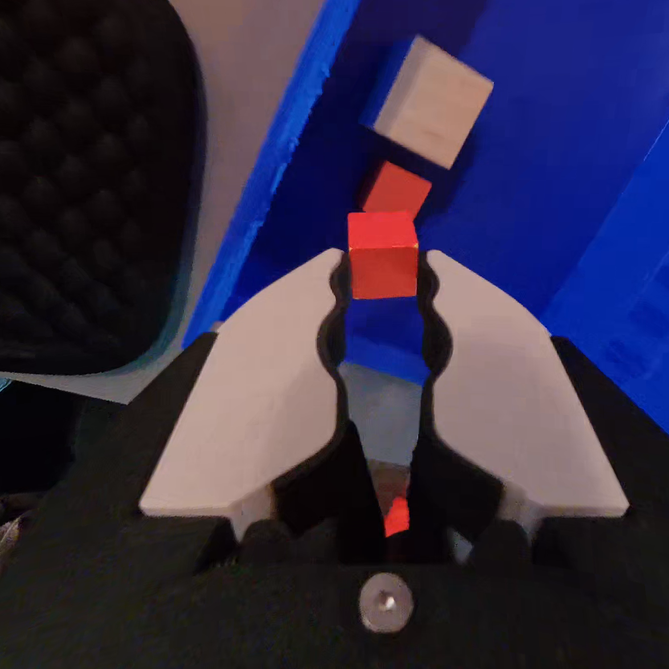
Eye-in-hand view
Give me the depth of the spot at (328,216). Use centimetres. about 23.0 centimetres
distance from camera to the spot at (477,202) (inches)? about 9.3 inches
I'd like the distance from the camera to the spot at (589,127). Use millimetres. about 224 millimetres
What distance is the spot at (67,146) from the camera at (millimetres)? about 189 millimetres
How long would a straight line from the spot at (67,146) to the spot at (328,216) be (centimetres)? about 11.2 centimetres
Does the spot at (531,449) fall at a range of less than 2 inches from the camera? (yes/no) no
